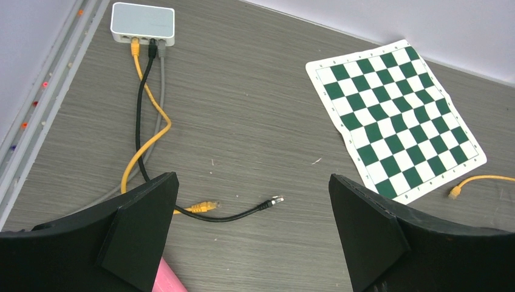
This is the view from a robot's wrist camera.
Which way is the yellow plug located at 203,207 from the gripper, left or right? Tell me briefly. Left.
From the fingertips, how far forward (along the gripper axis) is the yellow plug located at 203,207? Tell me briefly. Something like 0.098 m.
